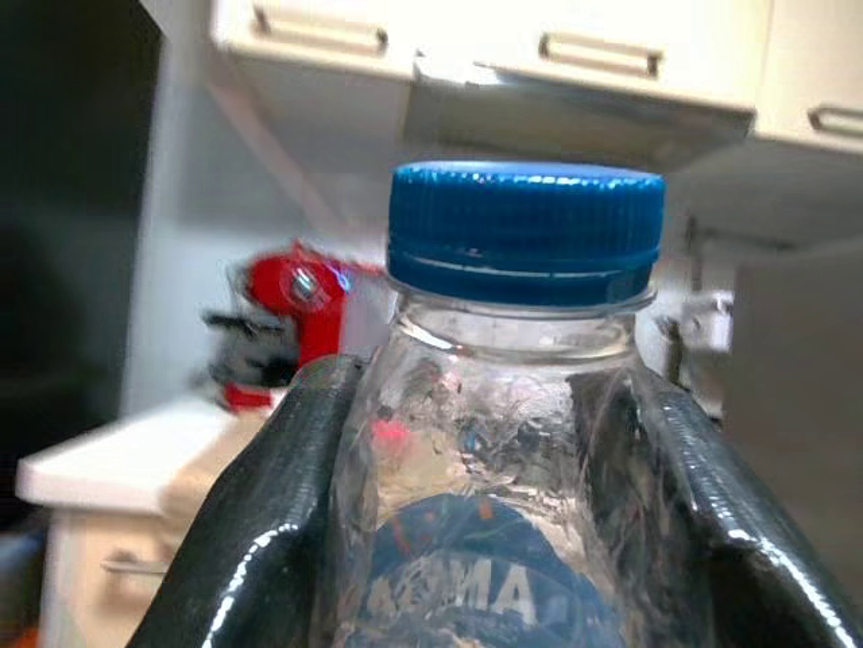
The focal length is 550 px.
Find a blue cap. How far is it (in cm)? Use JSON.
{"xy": [526, 230], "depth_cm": 6.0}
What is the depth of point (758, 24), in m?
0.902
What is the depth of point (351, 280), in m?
0.902
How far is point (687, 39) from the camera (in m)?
0.887
